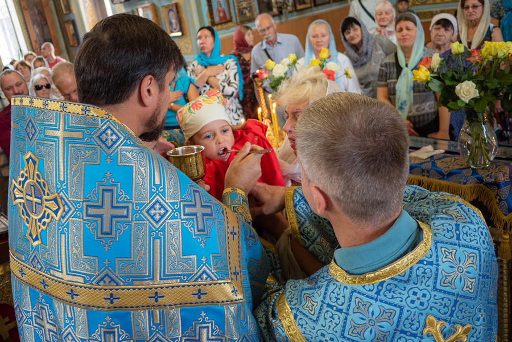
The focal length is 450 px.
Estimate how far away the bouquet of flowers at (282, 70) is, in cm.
366.8
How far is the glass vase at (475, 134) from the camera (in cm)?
264.8
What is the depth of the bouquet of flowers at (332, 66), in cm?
366.8
